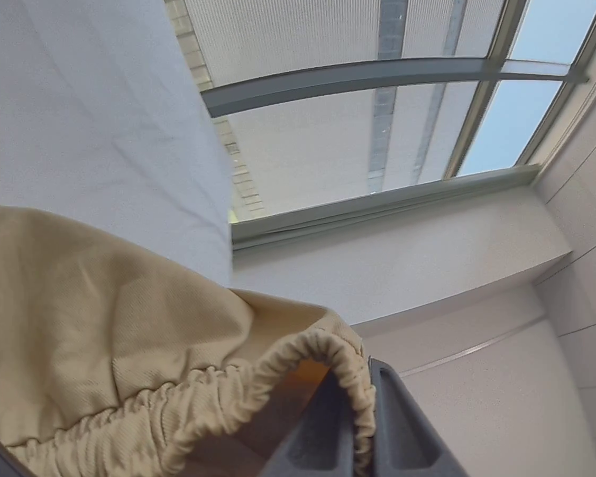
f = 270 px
pixel <128, 168> camera range = 588 mm
3D distance between pixel <128, 168> and pixel <264, 14> = 942 mm
more distant: pixel <464, 70> or pixel <435, 163> = pixel <435, 163>
camera range to pixel <246, 110> = 1329 mm
pixel <391, 153> camera distance = 1781 mm
pixel <411, 16> z distance from camera = 1026 mm
pixel <264, 14> camera distance = 1000 mm
